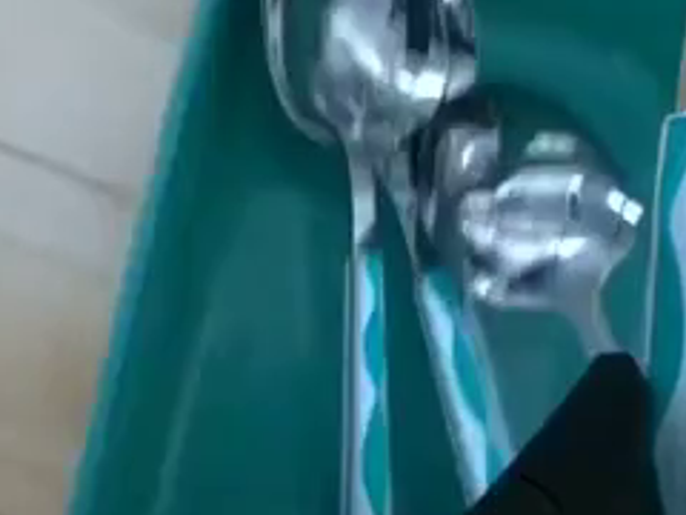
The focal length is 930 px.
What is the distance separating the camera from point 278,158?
221mm

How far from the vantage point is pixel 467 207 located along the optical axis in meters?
0.19

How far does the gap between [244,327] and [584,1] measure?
10.6cm

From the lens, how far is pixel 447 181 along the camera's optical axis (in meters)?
0.19

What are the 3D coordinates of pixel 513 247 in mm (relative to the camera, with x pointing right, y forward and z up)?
(34, 183, 2)

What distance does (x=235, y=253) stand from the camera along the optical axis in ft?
0.72

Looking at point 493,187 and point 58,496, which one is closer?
point 493,187

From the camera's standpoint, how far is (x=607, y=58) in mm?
215

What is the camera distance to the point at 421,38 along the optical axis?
18.4 cm

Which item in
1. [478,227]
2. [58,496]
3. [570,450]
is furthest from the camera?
[58,496]

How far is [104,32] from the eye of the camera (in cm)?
22.3

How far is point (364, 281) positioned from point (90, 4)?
9.1 cm

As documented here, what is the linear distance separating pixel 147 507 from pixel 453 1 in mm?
123

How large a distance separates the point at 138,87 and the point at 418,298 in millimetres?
81

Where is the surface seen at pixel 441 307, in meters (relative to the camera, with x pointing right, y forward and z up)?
(0.021, 0.192, -0.010)

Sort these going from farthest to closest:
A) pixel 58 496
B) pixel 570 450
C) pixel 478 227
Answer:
pixel 58 496 > pixel 478 227 > pixel 570 450

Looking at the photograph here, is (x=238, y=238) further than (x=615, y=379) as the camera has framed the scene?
Yes

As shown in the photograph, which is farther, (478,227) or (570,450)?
(478,227)

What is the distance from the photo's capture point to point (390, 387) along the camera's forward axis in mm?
203

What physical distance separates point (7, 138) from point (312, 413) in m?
0.09

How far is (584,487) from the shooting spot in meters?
0.07

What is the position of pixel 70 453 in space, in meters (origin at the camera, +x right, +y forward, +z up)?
(-0.054, 0.213, -0.041)

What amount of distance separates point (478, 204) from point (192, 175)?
0.06 meters
